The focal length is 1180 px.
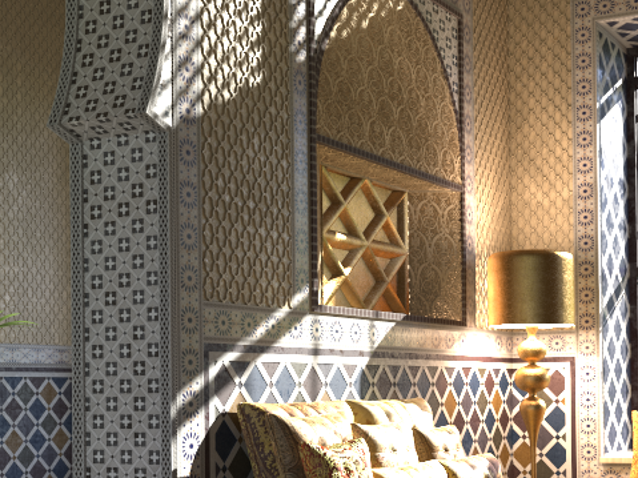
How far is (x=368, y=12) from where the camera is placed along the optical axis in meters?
8.87

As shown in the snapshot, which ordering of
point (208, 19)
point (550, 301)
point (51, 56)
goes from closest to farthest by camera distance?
1. point (208, 19)
2. point (550, 301)
3. point (51, 56)

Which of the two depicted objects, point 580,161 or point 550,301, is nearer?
point 550,301

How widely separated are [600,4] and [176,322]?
19.3 ft

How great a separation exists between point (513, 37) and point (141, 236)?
554 centimetres

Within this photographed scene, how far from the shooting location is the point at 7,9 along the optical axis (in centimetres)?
1293

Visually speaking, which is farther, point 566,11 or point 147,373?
point 566,11

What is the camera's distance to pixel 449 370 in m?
9.65

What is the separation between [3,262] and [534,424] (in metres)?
5.87

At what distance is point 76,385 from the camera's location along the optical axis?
6868 mm

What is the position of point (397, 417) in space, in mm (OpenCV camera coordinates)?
(547, 1251, 8223)

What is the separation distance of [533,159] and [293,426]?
4961 mm

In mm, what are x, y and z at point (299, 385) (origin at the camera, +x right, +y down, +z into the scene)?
(-132, 952, 7682)

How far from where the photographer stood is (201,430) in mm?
6770

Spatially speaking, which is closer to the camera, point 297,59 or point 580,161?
point 297,59

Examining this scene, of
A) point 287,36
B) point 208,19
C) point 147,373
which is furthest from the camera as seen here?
point 287,36

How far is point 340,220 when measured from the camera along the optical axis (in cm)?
890

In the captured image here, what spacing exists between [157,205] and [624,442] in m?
6.00

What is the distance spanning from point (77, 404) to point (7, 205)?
621cm

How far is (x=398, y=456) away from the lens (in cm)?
757

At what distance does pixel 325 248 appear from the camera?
339 inches

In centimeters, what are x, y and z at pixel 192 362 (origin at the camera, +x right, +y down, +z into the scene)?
(-71, 70, 675)

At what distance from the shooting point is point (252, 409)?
6.99 m
